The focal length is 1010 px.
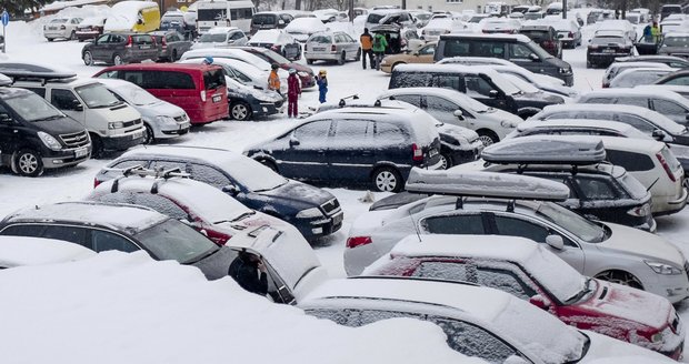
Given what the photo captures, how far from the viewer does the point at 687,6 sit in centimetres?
6694

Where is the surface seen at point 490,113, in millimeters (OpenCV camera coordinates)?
(2996, -1401, 20750)

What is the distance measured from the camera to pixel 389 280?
792 cm

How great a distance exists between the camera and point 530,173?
1334cm

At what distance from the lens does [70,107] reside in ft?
67.5

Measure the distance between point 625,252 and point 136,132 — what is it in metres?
12.5

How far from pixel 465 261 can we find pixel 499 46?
2274 cm

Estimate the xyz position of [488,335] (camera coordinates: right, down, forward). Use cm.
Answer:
(100, 107, 704)

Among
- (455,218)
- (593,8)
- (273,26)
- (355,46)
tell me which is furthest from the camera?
(593,8)

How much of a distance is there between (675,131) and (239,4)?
38.0 m

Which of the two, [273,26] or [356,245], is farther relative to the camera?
[273,26]

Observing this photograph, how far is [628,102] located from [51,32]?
123 ft

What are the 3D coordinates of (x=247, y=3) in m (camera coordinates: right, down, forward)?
(-5.22, -9.58, 54.38)

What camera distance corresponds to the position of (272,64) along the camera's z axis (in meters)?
28.5

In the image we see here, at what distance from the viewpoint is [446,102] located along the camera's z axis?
2055 cm

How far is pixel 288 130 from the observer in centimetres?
1752

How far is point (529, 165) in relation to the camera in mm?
13422

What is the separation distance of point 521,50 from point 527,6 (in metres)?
49.2

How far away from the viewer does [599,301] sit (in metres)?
9.12

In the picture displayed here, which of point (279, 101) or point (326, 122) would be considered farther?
point (279, 101)

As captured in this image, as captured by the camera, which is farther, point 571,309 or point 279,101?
point 279,101

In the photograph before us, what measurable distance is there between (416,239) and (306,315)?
2.67m

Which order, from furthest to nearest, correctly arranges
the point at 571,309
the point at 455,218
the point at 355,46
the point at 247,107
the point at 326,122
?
1. the point at 355,46
2. the point at 247,107
3. the point at 326,122
4. the point at 455,218
5. the point at 571,309
